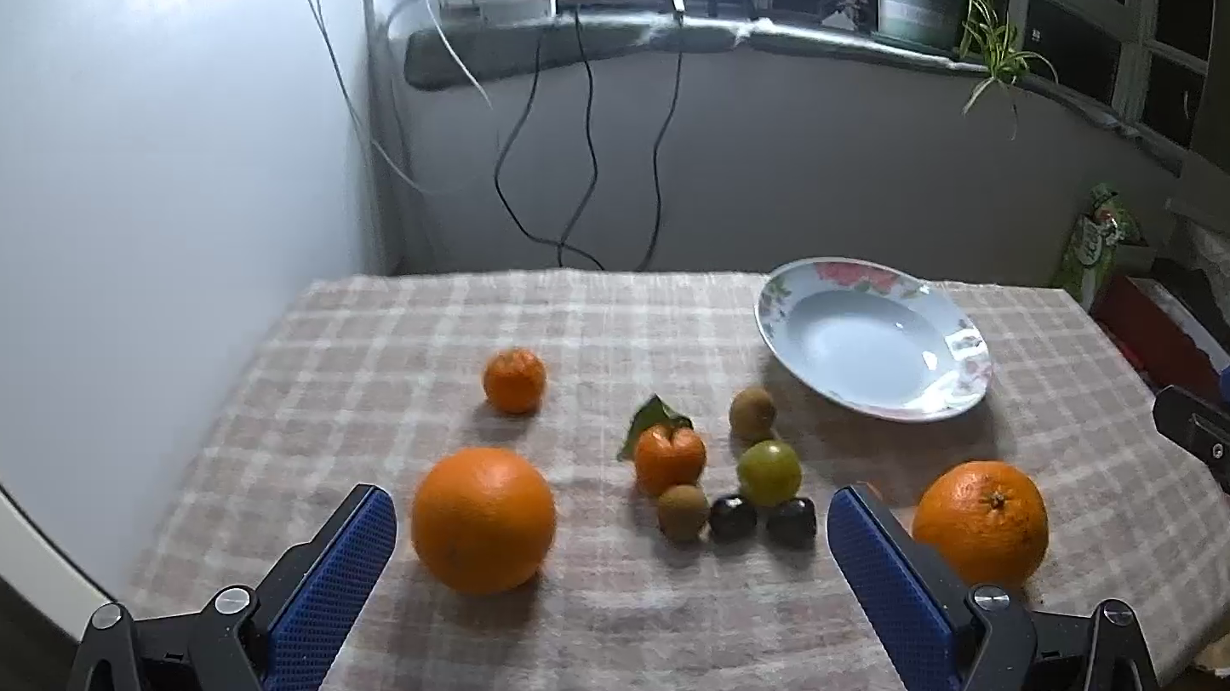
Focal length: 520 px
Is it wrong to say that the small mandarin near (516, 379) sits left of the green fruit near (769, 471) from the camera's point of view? No.
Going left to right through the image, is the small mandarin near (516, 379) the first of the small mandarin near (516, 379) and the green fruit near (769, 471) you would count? Yes.
